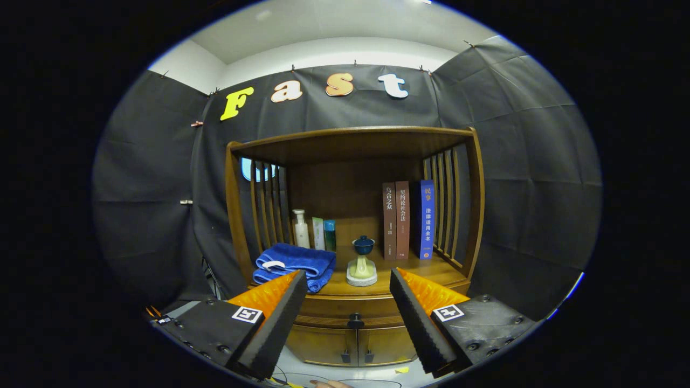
Could you estimate how much farther the point at (271, 105) is from the camera than the wooden countertop at (431, 271) in m? Return JSON.
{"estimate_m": 0.641}
Say the depth of the point at (234, 237). Use m. Return JSON.
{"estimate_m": 0.325}
Which is at less depth: the folded blue towel at (294, 264) or the shut brown wooden drawer at (345, 308)? Return JSON.
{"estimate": "shut brown wooden drawer"}
The point at (222, 133) — depth in m? Return JSON.
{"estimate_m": 0.991}
The point at (377, 303) is how far from the camera in m? Return JSON.
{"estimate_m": 0.308}
How far are the wooden countertop at (431, 271) and the point at (271, 105) from each other in m? Return JSON.
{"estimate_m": 1.443}
Distance from camera to the point at (415, 282): does it exceed 0.3 metres? Return JSON.
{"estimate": false}
